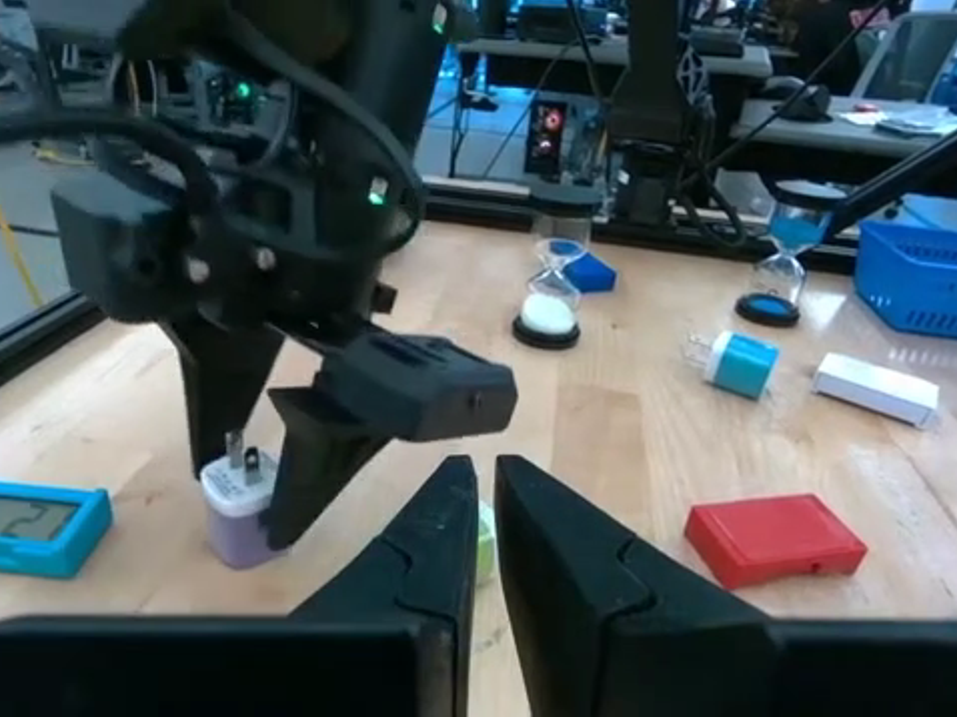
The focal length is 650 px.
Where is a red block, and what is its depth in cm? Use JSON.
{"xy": [763, 539], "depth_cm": 26.2}
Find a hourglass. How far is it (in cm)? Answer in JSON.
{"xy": [807, 199], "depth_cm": 45.0}
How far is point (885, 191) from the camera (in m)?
0.554
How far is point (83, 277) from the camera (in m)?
0.184
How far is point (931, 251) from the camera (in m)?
0.544
